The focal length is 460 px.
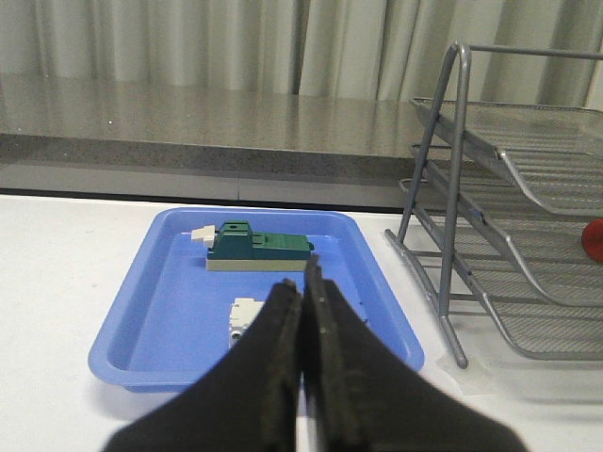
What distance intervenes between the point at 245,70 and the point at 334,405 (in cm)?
119.7

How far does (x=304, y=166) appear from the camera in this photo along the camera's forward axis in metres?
0.699

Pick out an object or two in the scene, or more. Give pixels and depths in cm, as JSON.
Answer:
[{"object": "blue tray", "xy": [171, 330], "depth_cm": 42.8}]

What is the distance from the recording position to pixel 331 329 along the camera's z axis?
0.288ft

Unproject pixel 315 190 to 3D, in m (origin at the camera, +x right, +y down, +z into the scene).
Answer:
(0.020, -0.025, 0.719)

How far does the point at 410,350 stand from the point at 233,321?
5.79 inches

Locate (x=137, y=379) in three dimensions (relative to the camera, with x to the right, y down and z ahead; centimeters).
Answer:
(-11.6, 12.1, 32.8)

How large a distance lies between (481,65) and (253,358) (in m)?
1.315

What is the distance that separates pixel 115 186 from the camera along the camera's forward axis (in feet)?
2.298

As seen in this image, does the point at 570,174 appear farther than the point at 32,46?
No

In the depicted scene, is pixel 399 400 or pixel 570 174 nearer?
pixel 399 400

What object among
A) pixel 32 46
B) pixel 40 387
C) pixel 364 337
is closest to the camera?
pixel 364 337

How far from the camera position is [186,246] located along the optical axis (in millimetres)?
577

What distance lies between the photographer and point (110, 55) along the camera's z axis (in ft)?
3.807

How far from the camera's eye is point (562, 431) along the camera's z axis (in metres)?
0.356

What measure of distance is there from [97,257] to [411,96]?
0.954m

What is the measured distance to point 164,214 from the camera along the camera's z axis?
59.5 cm

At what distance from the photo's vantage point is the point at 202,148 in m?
0.679
